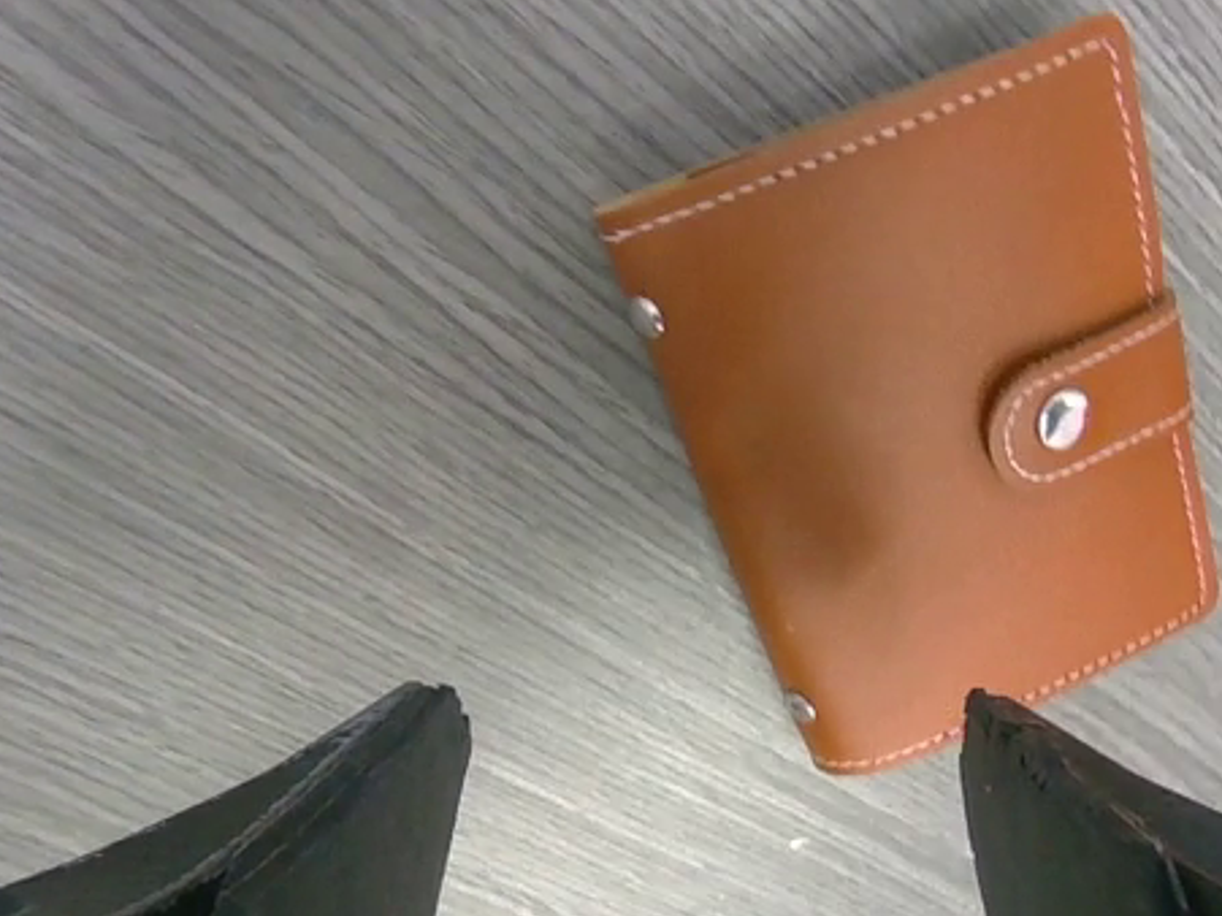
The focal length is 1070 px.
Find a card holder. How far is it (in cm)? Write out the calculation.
Position in the image: (906, 391)
Edge pixels: (705, 502), (1180, 318)
Span in pixels = √((1180 − 705)² + (502 − 318)²) = 509 px
Actual span ≈ 7.9 cm
Depth = focal length × actual span / span in pixels = 1070 × 7.9 / 509 = 16.6 cm
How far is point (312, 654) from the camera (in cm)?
17.4
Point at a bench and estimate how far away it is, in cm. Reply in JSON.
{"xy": [188, 337], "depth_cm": 15.1}
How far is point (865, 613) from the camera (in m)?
0.177
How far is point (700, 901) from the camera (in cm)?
21.4
